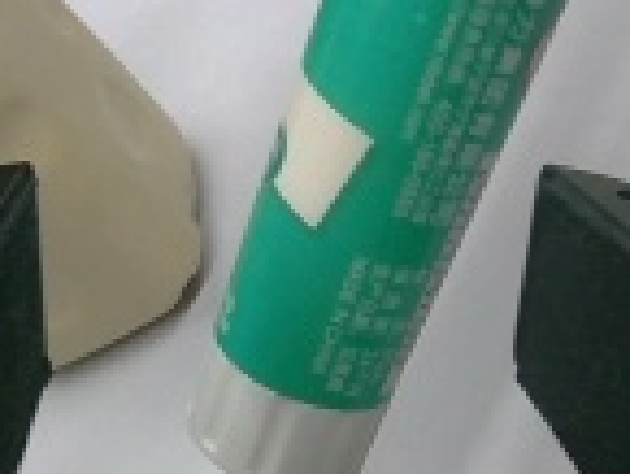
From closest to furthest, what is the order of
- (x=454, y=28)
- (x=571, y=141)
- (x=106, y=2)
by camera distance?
1. (x=454, y=28)
2. (x=571, y=141)
3. (x=106, y=2)

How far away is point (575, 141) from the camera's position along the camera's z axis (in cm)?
24.6

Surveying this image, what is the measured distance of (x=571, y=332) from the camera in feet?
0.345

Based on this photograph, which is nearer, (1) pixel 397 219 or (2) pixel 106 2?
(1) pixel 397 219

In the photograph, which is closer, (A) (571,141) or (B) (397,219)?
(B) (397,219)

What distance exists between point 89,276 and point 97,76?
5.7cm

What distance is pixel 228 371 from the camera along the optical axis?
5.39 inches

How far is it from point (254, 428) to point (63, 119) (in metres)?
0.125

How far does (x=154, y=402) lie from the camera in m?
0.272

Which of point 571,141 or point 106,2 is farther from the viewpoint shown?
point 106,2

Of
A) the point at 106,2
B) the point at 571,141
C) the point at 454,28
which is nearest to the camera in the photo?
the point at 454,28

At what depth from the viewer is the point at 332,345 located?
130mm

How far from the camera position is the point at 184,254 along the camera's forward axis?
0.274 meters

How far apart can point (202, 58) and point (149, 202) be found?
4.08 inches

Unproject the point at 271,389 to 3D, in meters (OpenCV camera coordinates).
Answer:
(-0.006, 0.022, 0.133)

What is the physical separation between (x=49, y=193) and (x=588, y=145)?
0.444ft

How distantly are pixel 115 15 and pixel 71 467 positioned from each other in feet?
0.680

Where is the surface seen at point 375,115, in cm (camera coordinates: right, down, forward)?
(0.7, -1.5, 11.7)

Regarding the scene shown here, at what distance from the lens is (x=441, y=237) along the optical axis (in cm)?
11.4

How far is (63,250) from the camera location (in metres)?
0.244

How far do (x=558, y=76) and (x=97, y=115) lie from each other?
0.123 meters

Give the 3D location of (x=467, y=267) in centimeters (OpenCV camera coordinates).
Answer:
(3.7, 0.8, 24.2)

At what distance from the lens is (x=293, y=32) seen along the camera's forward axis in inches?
12.96
